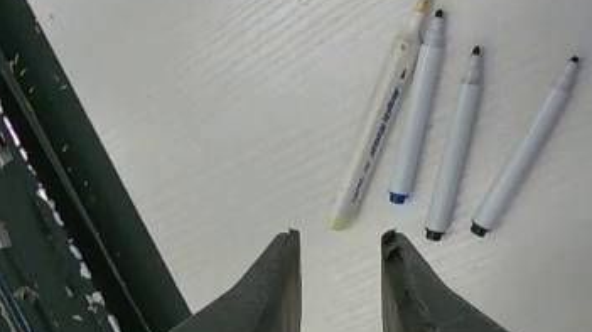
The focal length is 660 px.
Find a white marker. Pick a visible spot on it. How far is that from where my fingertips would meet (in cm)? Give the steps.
Where the fingertips would meet: at (340, 241), depth ≈ 14.9 cm
White marker: at (501, 194), depth ≈ 28.2 cm
Ahead = object depth - fingertip depth = 28.2 - 14.9 = 13.3 cm
Right of the fingertips ≈ 6.7 cm
Down from the fingertips ≈ -0.5 cm
Straight-line distance = sqrt(ahead^2 + right^2 + down^2) = sqrt(13.3^2 + 6.7^2 + (-0.5)^2) = 14.9 cm
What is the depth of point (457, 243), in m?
0.296
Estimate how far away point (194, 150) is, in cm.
33.3
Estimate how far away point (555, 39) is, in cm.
27.0
